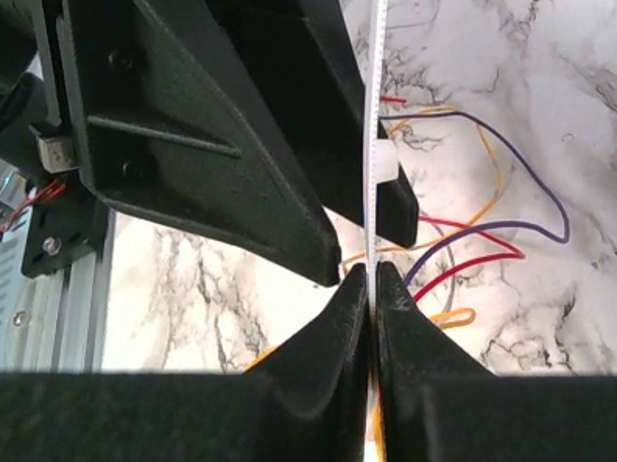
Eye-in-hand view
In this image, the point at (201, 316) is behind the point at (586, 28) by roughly 5.6 centimetres.
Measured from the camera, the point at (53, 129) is 17.7 centimetres away.
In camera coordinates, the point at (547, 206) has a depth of 24.8 centimetres.
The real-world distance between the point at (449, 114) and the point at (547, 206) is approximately 7.8 centimetres.
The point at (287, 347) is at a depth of 9.5 centimetres.
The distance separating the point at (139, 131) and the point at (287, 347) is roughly 8.3 centimetres.
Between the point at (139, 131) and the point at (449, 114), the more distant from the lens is the point at (449, 114).
